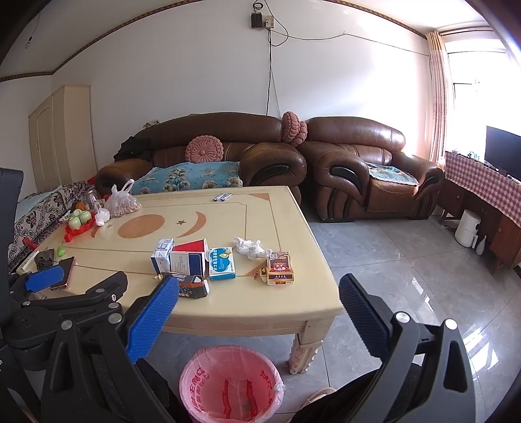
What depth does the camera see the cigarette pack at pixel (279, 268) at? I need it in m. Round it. Around 0.46 m.
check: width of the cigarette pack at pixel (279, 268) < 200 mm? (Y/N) Y.
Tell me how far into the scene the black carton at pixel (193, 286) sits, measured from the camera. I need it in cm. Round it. Around 38 cm.
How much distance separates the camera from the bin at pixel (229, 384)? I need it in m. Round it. Around 0.54 m.
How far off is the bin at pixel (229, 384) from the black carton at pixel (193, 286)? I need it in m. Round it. Around 0.49 m.
